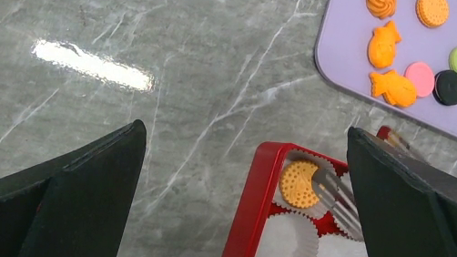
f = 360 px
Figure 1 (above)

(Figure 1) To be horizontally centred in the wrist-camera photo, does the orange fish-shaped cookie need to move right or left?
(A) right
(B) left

(B) left

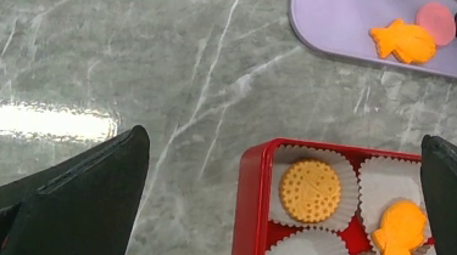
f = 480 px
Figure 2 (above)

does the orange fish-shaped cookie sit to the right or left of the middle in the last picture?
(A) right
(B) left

(A) right

